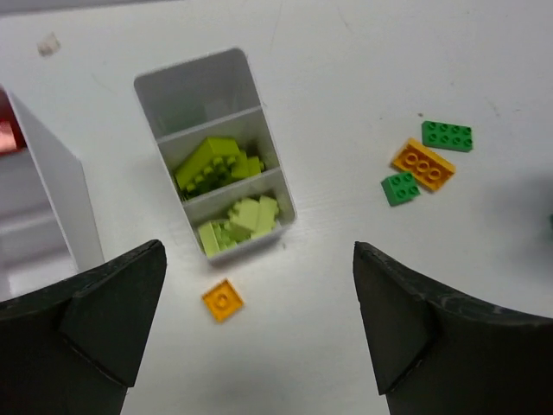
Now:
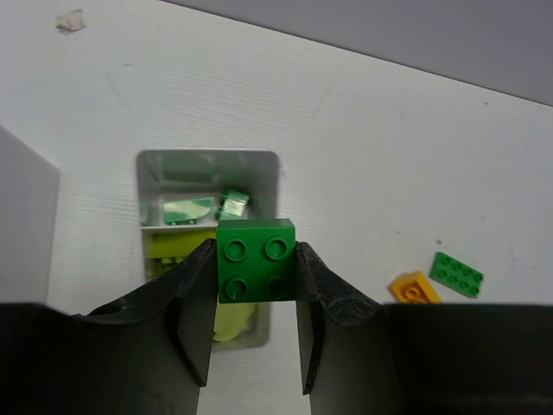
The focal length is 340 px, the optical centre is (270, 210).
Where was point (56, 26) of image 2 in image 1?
[39, 51]
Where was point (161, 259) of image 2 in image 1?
[186, 188]
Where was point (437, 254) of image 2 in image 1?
[423, 124]
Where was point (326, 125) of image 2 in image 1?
[285, 54]
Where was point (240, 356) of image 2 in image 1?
[283, 260]
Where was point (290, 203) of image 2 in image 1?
[278, 124]
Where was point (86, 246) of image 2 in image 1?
[122, 211]
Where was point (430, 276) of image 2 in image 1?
[424, 143]
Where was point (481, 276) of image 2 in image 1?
[469, 129]
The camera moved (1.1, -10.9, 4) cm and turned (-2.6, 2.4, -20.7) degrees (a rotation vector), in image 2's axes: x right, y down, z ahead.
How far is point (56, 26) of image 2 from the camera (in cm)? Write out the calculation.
Same point in image 1: (39, 51)
Lens distortion: small
Without the rotation = (39, 51) rotated by (2.6, -2.4, 20.7) degrees = (90, -51)
Shift in y = -51 − 26 = -77 px
Pixels from centre = -51 − 210 = -261 px
Depth = (focal length × move down − pixels from centre × move ahead) ÷ shift = (340 × (-10.9) − (-261) × 4) ÷ (-77) = (-3706 − (-1044)) ÷ (-77) = -2662 ÷ (-77) = 34.6 cm
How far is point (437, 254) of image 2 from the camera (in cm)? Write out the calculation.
Same point in image 1: (423, 124)
Lens distortion: small
Without the rotation = (423, 124) rotated by (2.6, -2.4, 20.7) degrees = (431, 166)
Shift in y = 166 − 254 = -88 px
Pixels from centre = 166 − 210 = -44 px
Depth = (focal length × move down − pixels from centre × move ahead) ÷ shift = (340 × (-10.9) − (-44) × 4) ÷ (-88) = (-3706 − (-176)) ÷ (-88) = -3530 ÷ (-88) = 40.1 cm
